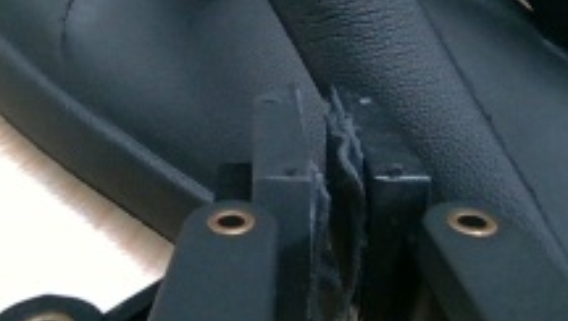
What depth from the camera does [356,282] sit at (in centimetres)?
8.4

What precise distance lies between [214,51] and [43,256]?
58 mm

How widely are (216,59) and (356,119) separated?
4.9 centimetres

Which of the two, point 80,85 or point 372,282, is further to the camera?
point 80,85

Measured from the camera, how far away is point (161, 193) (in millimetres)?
105

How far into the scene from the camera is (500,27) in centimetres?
16.2

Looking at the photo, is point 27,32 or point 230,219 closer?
point 230,219

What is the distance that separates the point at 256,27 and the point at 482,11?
7.2 centimetres

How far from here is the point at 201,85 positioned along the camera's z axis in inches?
4.66

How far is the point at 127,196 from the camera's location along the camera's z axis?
0.117 m

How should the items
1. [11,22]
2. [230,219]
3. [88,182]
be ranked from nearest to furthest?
[230,219] < [11,22] < [88,182]

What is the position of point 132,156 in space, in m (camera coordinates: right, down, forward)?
(-0.028, -0.001, 0.103)

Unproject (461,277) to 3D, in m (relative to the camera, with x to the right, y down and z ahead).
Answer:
(0.019, 0.013, 0.063)

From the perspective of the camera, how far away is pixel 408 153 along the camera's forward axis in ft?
0.257

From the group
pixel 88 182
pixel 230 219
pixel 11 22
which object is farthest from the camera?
pixel 88 182

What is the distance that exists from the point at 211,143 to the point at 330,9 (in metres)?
0.039

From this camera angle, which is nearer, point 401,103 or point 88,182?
point 401,103

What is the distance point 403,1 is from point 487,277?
0.043 metres

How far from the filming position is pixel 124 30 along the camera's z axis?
4.65 inches

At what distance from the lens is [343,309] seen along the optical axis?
92 millimetres

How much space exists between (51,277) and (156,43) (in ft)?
0.179

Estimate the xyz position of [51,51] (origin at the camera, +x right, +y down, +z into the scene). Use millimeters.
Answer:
(-45, -21, 107)

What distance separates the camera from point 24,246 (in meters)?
0.121
